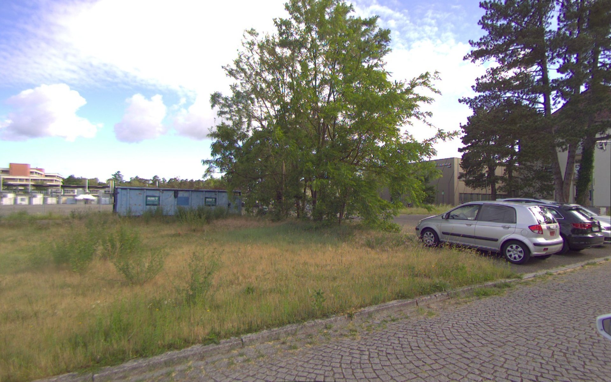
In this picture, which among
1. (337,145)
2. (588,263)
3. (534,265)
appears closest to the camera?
(534,265)

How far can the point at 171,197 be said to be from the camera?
16837mm

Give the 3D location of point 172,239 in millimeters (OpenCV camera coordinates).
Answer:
(-4282, 1410, 9910)

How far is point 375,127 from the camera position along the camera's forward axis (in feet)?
33.6

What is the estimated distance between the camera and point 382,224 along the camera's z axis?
11.8 metres

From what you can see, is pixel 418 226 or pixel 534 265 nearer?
pixel 534 265

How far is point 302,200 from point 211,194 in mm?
5677

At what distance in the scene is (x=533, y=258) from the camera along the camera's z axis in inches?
324

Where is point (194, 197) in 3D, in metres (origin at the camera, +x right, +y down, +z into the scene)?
(-6.36, 0.24, 17.52)

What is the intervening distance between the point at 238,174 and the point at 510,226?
429 inches

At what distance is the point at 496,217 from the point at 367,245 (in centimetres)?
350

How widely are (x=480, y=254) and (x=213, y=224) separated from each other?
382 inches

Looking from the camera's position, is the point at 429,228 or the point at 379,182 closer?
the point at 429,228

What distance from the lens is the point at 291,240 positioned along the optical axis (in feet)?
32.2

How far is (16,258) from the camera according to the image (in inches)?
285

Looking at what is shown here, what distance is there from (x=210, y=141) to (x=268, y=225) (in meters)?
5.37

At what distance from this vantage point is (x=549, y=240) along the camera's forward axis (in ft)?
25.0

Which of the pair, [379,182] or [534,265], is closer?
[534,265]

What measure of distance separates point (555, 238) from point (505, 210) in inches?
50.7

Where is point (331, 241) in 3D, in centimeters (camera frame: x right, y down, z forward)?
(74, 143, 963)

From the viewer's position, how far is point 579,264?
793 cm

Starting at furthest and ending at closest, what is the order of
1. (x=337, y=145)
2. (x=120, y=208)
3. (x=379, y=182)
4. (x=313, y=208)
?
(x=120, y=208) > (x=379, y=182) > (x=313, y=208) > (x=337, y=145)

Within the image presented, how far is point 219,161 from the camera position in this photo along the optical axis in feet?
51.5
